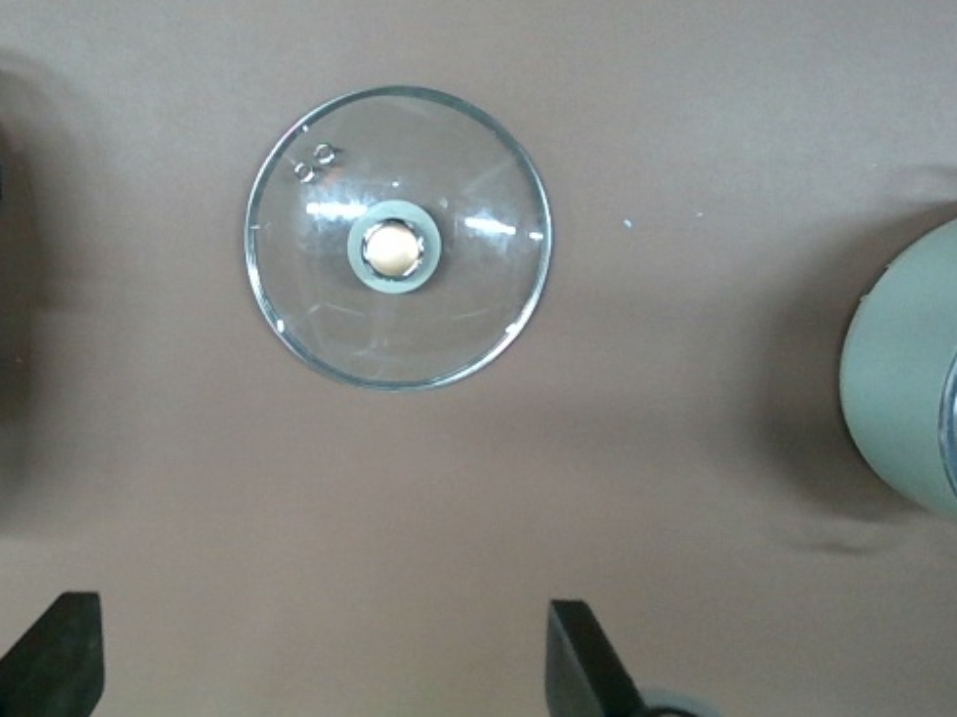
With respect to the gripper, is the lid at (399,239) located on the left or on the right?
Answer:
right
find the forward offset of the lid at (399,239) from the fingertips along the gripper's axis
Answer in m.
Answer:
0.393 m
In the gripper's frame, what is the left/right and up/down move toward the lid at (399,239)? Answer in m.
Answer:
0.028 m right / 0.111 m up
